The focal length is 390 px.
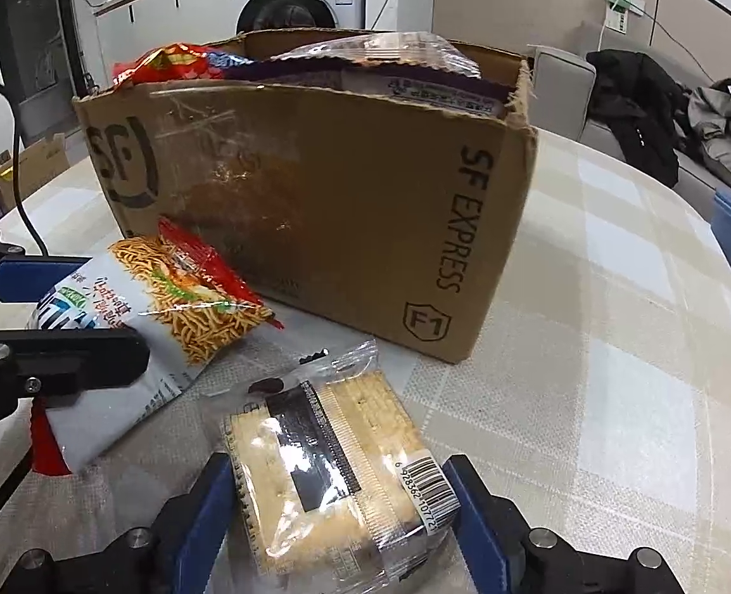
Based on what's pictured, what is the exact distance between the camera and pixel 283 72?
0.343 ft

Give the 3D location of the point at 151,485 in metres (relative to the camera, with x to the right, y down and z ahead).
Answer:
(-0.074, 0.062, 0.107)

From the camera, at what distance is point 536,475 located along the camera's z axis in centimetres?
11.8

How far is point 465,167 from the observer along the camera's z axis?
0.094 meters

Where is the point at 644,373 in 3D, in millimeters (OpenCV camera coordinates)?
(140, 30, 156)

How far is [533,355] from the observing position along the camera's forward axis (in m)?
0.158

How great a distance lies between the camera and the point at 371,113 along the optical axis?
9.3cm

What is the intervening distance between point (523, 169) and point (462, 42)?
0.156m

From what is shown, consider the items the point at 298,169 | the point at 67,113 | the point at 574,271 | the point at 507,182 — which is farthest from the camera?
the point at 67,113

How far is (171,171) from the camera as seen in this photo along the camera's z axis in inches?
5.33

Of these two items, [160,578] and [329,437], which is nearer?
[160,578]

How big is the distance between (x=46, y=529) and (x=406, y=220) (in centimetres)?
16.6

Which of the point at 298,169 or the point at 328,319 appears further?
the point at 328,319

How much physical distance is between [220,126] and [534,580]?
149mm

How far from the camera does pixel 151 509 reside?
0.101 metres

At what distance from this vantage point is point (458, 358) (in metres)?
0.147

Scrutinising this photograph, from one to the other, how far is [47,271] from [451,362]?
156mm

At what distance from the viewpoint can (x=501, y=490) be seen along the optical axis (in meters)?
0.113

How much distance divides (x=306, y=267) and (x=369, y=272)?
26mm

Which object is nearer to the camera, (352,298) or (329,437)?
(329,437)

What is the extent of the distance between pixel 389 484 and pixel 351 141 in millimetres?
91

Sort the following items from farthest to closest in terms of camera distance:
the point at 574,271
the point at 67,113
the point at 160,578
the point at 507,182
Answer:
the point at 67,113, the point at 574,271, the point at 507,182, the point at 160,578

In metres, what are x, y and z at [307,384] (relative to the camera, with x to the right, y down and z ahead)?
(-0.018, 0.027, 0.117)
